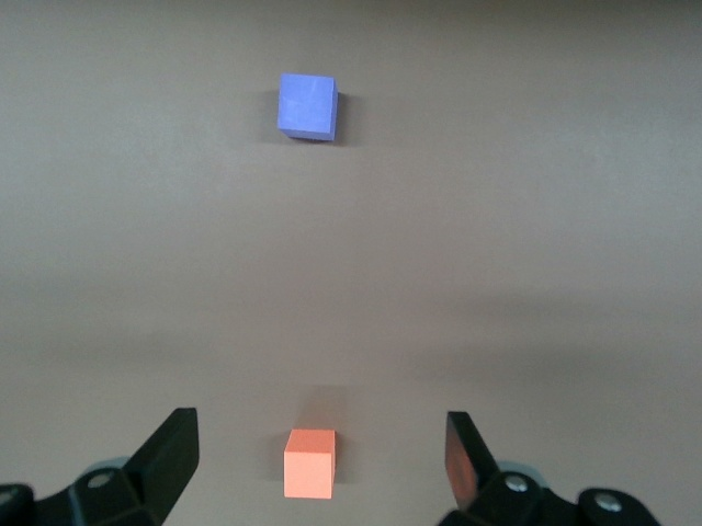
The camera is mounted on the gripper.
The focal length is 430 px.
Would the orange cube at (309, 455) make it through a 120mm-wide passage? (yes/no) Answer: yes
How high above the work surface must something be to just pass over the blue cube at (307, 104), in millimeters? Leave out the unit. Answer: 59
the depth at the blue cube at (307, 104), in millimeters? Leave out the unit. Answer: 467
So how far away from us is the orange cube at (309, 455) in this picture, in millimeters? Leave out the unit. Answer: 534
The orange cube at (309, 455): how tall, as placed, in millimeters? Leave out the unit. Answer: 55
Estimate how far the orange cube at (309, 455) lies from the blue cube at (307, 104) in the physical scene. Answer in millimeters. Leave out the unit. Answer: 423
